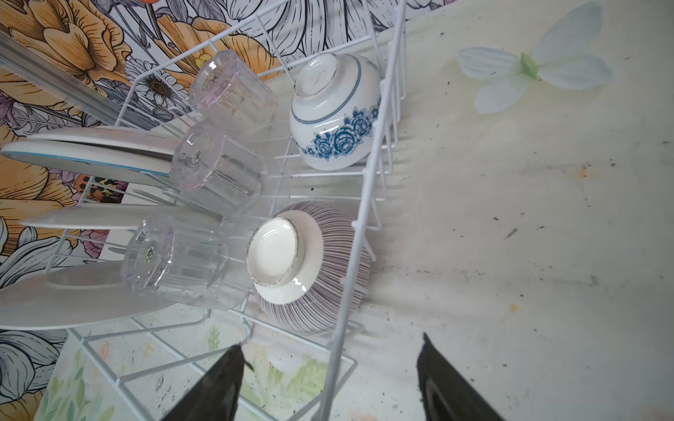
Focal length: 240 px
The depth of point 401,387 is 181 mm.
The depth of point 427,210 is 211 mm.
The depth of point 90,26 is 400 mm.
